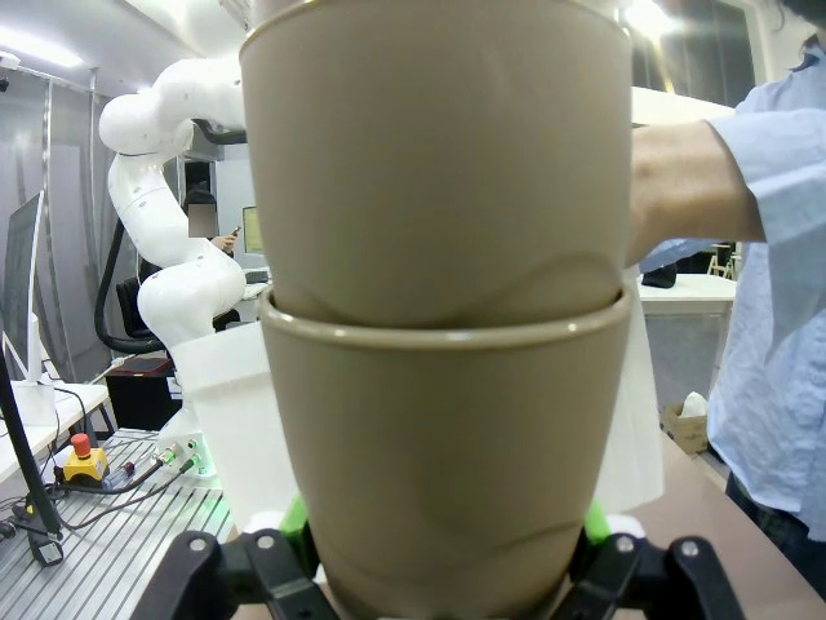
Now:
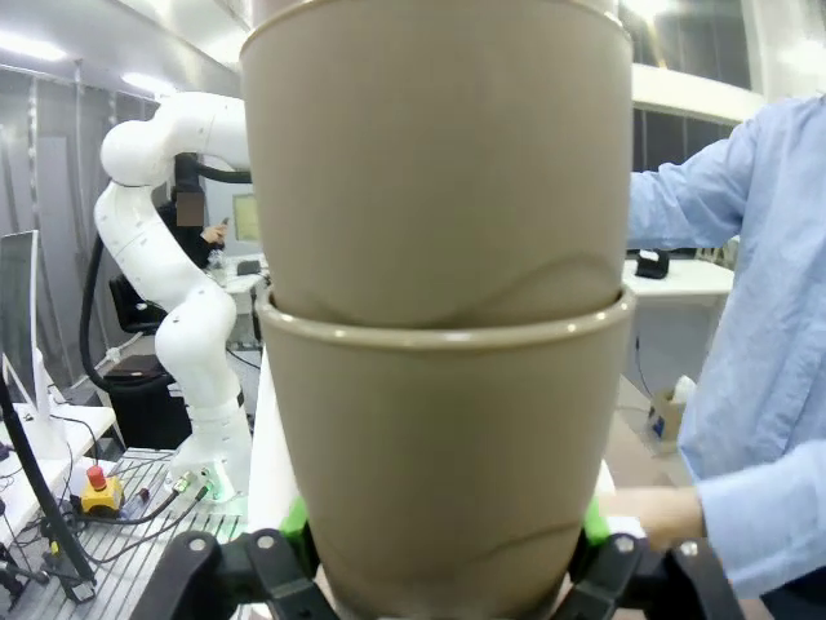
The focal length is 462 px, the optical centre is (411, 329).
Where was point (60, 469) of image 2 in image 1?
[44, 435]
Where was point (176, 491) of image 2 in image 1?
[160, 461]
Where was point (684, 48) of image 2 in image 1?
[691, 68]
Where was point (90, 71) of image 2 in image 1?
[105, 82]
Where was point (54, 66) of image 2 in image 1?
[70, 73]
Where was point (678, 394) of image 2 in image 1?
[686, 409]
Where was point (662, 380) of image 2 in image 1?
[672, 396]
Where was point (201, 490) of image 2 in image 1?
[187, 462]
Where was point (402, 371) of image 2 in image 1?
moved
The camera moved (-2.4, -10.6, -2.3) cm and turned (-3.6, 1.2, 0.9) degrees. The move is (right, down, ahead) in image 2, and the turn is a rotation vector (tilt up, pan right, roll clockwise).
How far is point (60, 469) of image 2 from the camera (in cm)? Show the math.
Same point in image 1: (44, 435)
Lens distortion: too large to triangulate
Estimated depth ≈ 71.7 cm
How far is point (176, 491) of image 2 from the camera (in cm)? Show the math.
Same point in image 1: (160, 461)
Lens distortion: too large to triangulate
Estimated depth ≈ 75.9 cm
